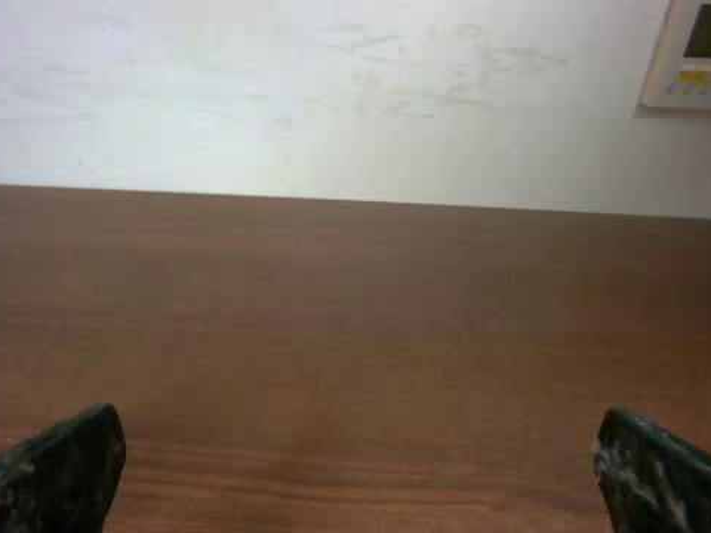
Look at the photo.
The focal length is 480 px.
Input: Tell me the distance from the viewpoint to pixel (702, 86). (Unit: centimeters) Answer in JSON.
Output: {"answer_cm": 53}
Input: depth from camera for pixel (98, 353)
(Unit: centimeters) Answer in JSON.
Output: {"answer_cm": 36}
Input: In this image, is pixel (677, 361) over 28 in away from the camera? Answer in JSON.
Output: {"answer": false}
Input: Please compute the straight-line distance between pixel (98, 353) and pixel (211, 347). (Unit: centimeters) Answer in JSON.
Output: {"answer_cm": 8}
